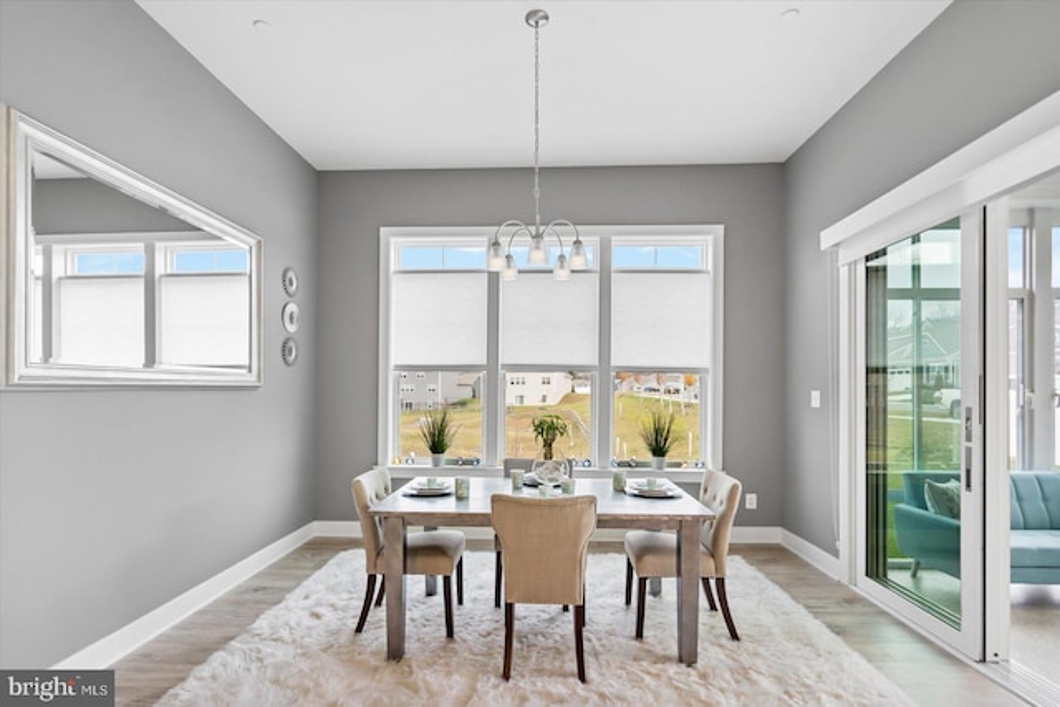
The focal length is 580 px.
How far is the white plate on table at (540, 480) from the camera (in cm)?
342.7
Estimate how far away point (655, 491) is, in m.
3.070
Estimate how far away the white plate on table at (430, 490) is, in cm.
307.3
